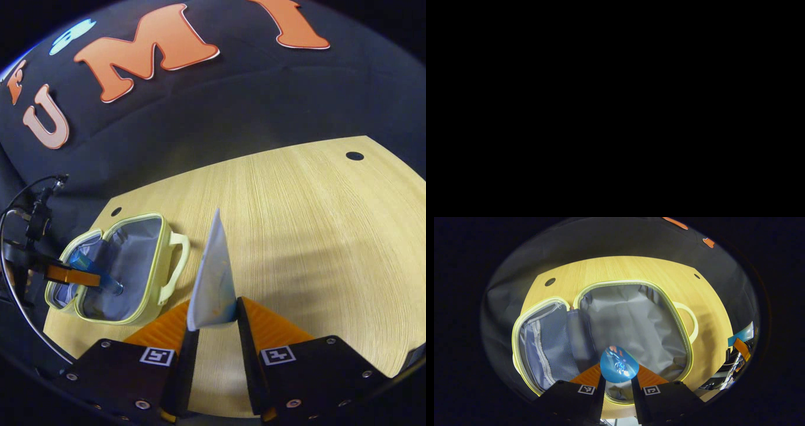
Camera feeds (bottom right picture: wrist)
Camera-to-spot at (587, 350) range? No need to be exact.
It's 0.16 m away.
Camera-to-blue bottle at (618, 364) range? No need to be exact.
It's 0.10 m away.
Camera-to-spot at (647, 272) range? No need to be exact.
It's 0.34 m away.
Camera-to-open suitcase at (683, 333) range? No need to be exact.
It's 0.19 m away.
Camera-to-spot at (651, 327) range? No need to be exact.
It's 0.25 m away.
